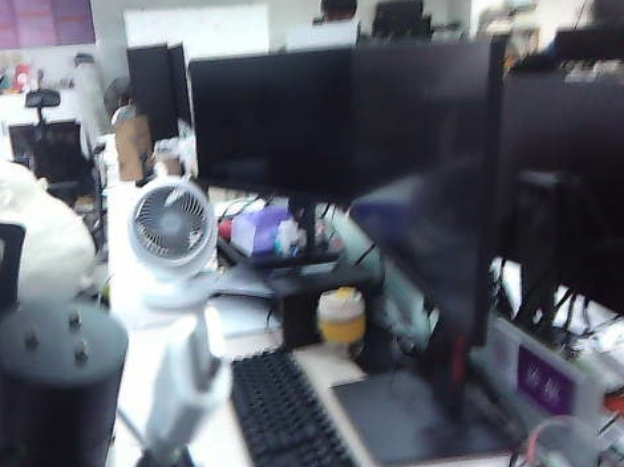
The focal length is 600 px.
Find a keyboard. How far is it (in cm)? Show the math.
Position in the image: (295, 429)
Edges: (245, 442), (327, 413)
Size in the image = √((327 − 245)² + (442 − 413)²) = 87 px
True size ≈ 14.0 cm
Distance = focal length × true size ÷ size in the image = 600 × 14.0 ÷ 87 = 96.6 cm
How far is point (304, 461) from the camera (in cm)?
86.1
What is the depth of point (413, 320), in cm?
120.3
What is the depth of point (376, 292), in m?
1.304
